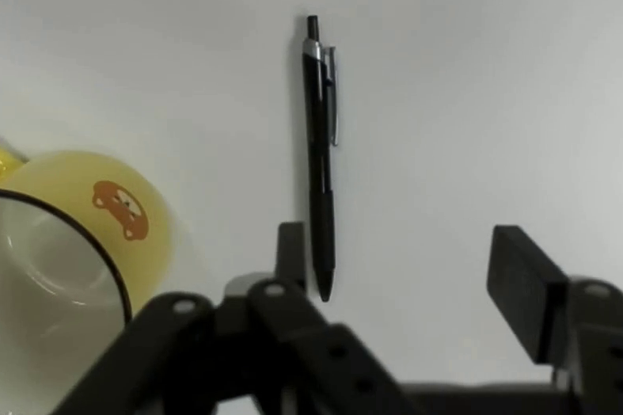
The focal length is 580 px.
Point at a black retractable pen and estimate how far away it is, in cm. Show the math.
Position in the image: (320, 165)
Endpoints: (317, 15), (328, 299)
Size in the image = √((328 − 317)² + (299 − 15)²) = 284 px
Physical size ≈ 13.9 cm
Distance = focal length × physical size / size in the image = 580 × 13.9 / 284 = 28.4 cm
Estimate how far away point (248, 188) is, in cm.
28.5
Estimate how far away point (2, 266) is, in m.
0.276
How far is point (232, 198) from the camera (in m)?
0.286
